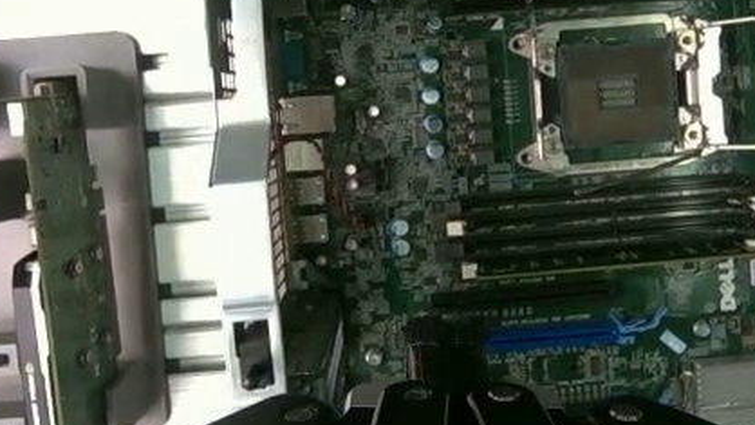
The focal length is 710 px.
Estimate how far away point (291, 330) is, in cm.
28.3
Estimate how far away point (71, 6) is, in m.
0.364
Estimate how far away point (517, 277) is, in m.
0.350
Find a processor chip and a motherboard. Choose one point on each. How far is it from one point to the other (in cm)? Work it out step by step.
Processor chip: pixel (616, 89), depth ≈ 34.8 cm
Motherboard: pixel (589, 143), depth ≈ 34.8 cm
Difference in the image plane ≈ 3.0 cm
Depth difference = 34.8 - 34.8 = 0.0 cm
Distance = √(difference in the image plane² + depth difference²) = √(3.0² + 0.0²) = 3.0 cm
